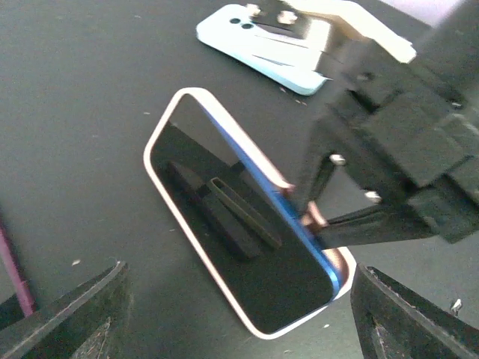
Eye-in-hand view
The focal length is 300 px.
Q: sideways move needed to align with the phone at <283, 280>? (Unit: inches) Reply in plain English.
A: Maybe 0.8 inches right.
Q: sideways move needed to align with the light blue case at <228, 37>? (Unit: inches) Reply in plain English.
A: Maybe 0.7 inches left.
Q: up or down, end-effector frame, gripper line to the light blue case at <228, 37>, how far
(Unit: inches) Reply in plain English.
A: Looks like 3.0 inches up.
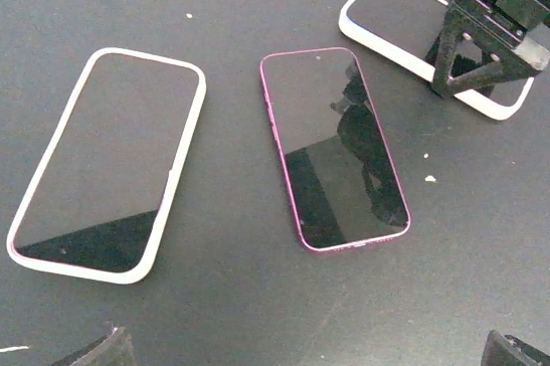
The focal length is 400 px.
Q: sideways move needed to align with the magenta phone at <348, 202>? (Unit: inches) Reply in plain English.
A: Maybe 0.9 inches right.
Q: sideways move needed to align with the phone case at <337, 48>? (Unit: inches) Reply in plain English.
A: Maybe 0.7 inches right.
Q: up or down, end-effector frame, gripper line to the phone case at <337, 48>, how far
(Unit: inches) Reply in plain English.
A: Looks like 2.4 inches up.
